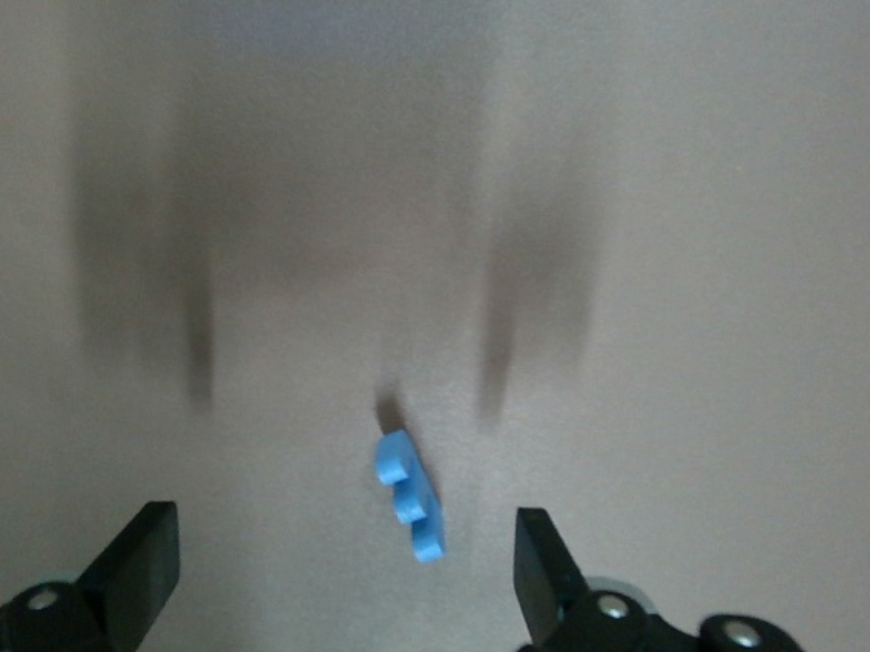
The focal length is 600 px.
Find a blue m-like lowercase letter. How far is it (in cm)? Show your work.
Position in the image: (407, 494)
Edges: (384, 436), (439, 557)
Apparent size = sqrt((439 - 384)^2 + (557 - 436)^2) = 133 px
Actual size ≈ 4.0 cm
Depth = focal length * actual size / apparent size = 600 * 4.0 / 133 = 18.0 cm
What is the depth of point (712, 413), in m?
0.185
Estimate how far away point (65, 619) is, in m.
0.099
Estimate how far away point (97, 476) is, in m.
0.199
